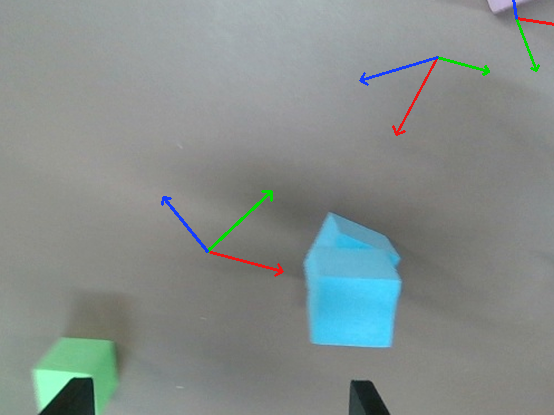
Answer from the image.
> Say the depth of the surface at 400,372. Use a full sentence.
The picture puts the surface at 400,372 at a depth of 48.6 cm.
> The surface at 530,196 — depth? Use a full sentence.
The depth of the surface at 530,196 is 42.5 cm.
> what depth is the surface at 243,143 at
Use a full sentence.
From where the picture was taken, the surface at 243,143 is about 41.1 cm away.
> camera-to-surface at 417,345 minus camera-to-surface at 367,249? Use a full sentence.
Seen from the camera, the surface at 417,345 lies further off than the surface at 367,249 by about 10.0 cm.
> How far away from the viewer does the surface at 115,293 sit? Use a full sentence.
The range from the camera to the surface at 115,293 is 45.9 cm.
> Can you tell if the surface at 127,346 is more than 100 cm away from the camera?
No.
